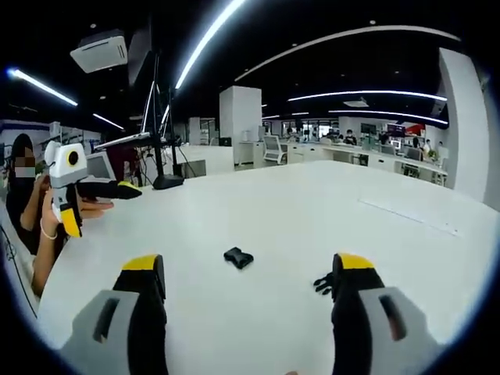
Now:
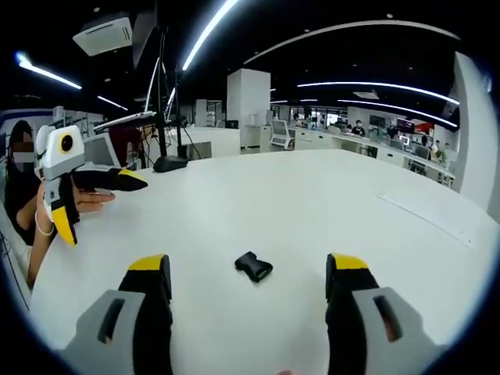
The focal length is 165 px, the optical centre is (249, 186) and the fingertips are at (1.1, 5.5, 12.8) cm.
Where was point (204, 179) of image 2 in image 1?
[200, 194]
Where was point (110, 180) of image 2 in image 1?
[110, 191]
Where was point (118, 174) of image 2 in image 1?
[117, 185]
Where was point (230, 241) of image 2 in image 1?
[222, 244]
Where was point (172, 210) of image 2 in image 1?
[171, 221]
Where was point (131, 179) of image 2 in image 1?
[129, 189]
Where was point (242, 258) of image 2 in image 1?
[229, 252]
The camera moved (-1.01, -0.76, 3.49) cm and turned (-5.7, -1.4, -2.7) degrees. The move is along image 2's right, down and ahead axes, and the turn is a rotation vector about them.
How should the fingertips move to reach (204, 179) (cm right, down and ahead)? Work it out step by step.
Same point in image 1: (200, 194)
Lens distortion: small
Without the rotation = (200, 194) rotated by (5.7, 1.4, 2.7) degrees = (204, 175)
Shift in y = 175 − 179 = -4 px, too small to triangulate
Depth ≈ 36.0 cm
Right of the camera ≈ -10.2 cm
Down from the camera ≈ -1.6 cm
From the fingertips = (right, down, depth) − fingertips = (-10.2, -1.6, 36.0) − (1.1, 5.5, 12.8) = (-11.3, -7.1, 23.2) cm
Would the fingertips close on that exact spot? no
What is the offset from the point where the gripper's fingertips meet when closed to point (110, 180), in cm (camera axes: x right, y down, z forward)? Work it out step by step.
Same point in image 1: (110, 191)
Lens distortion: too large to triangulate
Depth ≈ 18.7 cm
Right of the camera ≈ -21.6 cm
Down from the camera ≈ -0.9 cm
From the fingertips = (right, down, depth) − fingertips = (-21.6, -0.9, 18.7) − (1.1, 5.5, 12.8) = (-22.7, -6.4, 5.9) cm
Would the fingertips close on that exact spot? no
